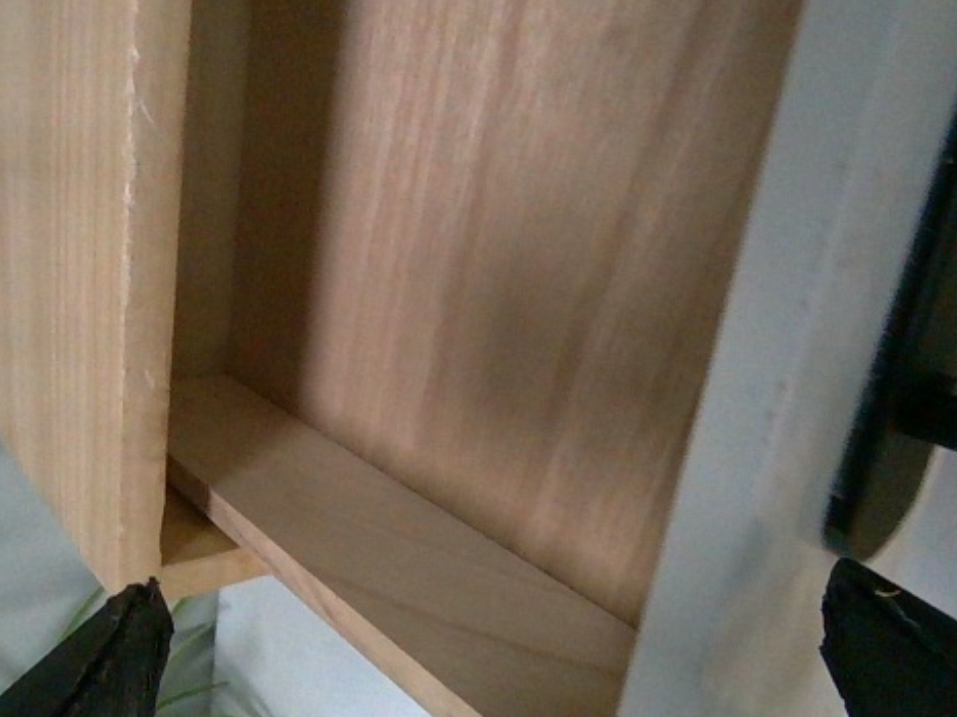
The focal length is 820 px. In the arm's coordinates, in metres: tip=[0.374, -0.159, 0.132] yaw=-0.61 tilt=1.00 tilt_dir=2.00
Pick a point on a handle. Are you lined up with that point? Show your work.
Handle: pixel (949, 305)
Going straight down, the gripper lands at: (785, 499)
Gap right in the picture ≈ 0.038 m
Gap up in the picture ≈ 0.034 m
Picture right, in the arm's axes = (cos(yaw), sin(yaw)) = (cos(-0.61), sin(-0.61)) = (0.820, -0.573)
Picture up, in the arm's axes = (-sin(yaw), cos(yaw)) = (0.573, 0.820)
Move = gap right × picture right + gap up × picture up = 0.038 × (0.820, -0.573) + 0.034 × (0.573, 0.820) = (0.051, 0.006) m
Goal = tip + move = (0.374, -0.159) + (0.051, 0.006) = (0.425, -0.153) m
Length of the move = √(0.051² + 0.006²) = 0.051 m
Lined up (within 0.02 m)? 0.051 ≥ 0.02, so no
